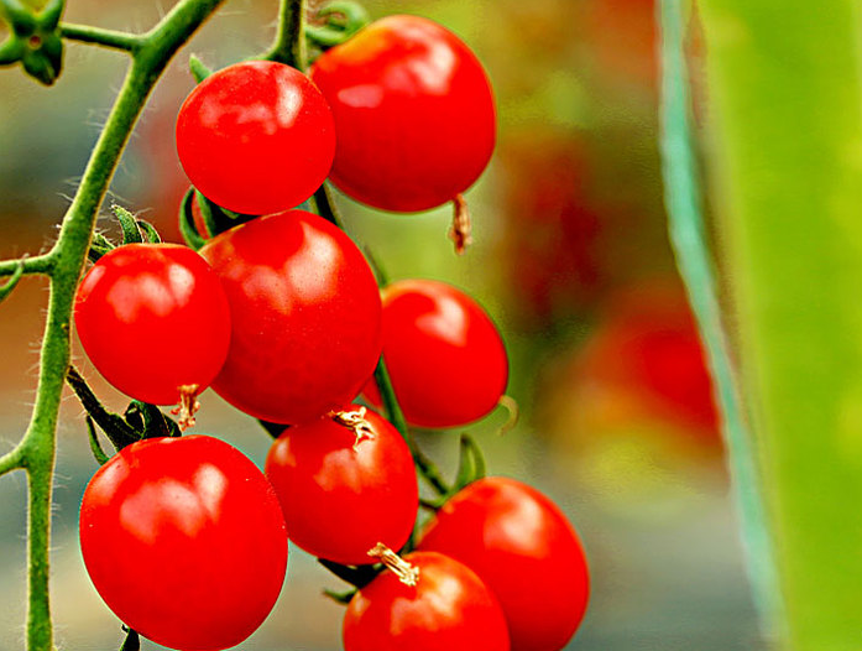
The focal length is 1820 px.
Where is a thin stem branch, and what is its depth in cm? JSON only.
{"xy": [102, 36], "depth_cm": 25.0}
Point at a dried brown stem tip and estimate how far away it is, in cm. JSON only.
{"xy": [460, 225], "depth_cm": 30.0}
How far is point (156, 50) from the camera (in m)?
0.250
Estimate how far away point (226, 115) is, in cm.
24.5
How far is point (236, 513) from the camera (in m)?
0.245
